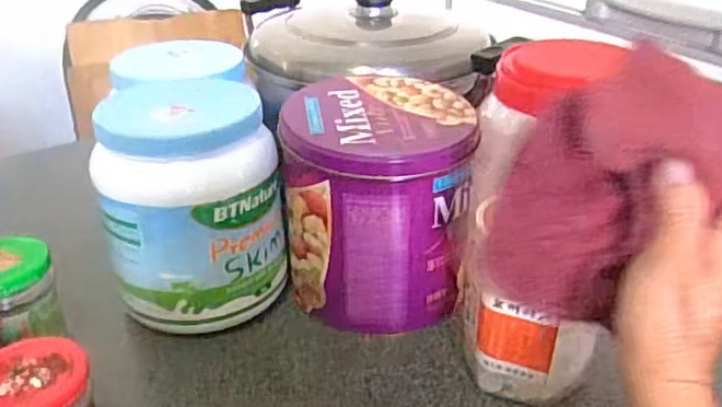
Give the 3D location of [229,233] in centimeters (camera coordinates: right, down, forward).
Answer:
(-9.6, 2.2, 49.5)

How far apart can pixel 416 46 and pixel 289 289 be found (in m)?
0.275

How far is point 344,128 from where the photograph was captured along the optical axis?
0.492 m

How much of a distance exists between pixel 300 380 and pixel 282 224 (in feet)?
0.417

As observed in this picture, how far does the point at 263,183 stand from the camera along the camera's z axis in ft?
1.660

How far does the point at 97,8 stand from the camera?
1.208 metres

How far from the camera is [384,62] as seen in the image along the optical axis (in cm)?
67.4

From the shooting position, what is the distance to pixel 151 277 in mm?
499

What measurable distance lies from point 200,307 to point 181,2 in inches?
34.67

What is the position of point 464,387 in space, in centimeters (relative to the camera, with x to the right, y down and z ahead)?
(7.4, 13.3, 48.9)

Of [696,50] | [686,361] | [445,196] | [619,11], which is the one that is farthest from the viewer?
[619,11]

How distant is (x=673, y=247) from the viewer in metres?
0.321

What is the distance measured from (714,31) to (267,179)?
0.816m

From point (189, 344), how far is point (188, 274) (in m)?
0.068

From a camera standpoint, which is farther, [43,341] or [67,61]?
[67,61]

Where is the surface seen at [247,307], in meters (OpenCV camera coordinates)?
(-0.091, 0.084, 0.544)

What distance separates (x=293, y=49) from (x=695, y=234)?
1.525ft

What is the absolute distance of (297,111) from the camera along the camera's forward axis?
516mm

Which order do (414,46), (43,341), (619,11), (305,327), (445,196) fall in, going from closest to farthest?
(43,341) → (445,196) → (305,327) → (414,46) → (619,11)

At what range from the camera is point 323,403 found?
476 millimetres

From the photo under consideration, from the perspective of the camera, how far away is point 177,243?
18.81 inches

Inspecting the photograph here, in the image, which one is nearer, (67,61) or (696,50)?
(696,50)

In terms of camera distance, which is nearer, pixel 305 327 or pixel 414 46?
pixel 305 327
